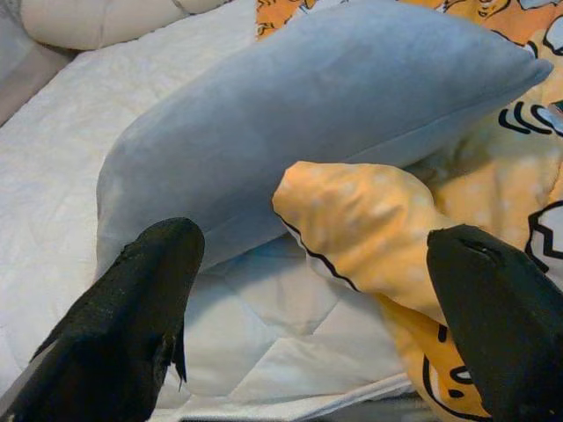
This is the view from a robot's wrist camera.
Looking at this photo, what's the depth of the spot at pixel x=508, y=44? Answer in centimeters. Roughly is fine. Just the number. 27
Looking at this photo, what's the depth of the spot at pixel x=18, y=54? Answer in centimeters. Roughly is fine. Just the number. 108
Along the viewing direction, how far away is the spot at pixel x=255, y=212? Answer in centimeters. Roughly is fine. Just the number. 30
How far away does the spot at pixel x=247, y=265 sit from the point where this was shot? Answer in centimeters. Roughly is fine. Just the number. 38
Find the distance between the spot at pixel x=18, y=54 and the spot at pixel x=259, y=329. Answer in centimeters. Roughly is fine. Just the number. 122
